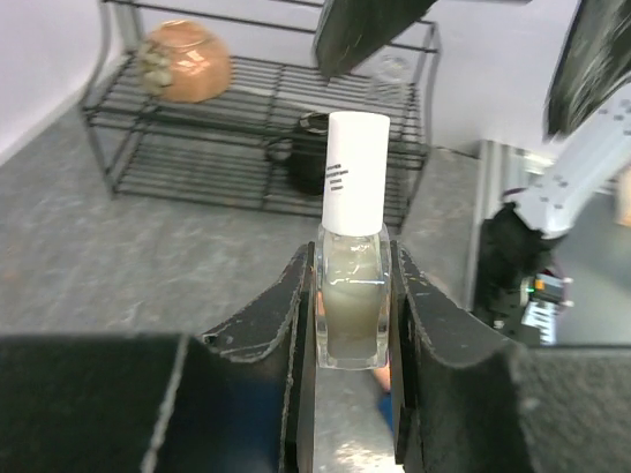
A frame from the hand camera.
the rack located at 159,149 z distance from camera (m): 0.73
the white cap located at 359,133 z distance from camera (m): 0.11
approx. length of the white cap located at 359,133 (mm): 31
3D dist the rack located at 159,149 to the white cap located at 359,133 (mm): 703
